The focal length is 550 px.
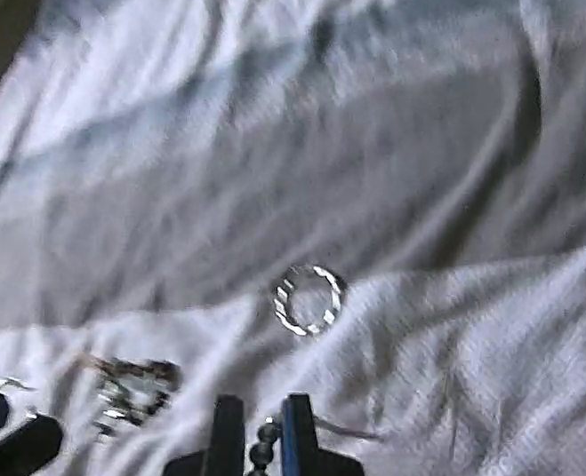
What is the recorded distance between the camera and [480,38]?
35.9 cm

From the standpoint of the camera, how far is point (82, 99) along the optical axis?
2.211 feet

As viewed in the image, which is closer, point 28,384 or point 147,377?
point 147,377

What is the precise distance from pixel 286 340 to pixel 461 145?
0.157 metres

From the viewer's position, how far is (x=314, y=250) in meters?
0.333

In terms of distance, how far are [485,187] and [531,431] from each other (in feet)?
0.449

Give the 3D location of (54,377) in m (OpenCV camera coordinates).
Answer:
(-0.192, 0.112, 0.400)

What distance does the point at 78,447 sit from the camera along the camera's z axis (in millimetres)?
349

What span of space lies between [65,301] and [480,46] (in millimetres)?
394

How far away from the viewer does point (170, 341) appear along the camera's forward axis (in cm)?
35.8

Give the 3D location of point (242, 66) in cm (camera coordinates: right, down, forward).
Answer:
(-4.6, -16.2, 49.4)

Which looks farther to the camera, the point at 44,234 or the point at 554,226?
the point at 44,234

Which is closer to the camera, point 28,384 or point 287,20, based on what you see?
point 28,384

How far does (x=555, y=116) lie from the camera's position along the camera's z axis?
292 millimetres

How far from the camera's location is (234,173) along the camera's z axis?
41.2 cm

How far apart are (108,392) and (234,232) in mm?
146

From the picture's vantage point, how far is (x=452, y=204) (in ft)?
0.982

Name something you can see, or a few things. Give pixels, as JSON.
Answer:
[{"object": "brown beaded bracelet", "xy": [133, 385]}, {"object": "small silver bracelet", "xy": [309, 298]}]
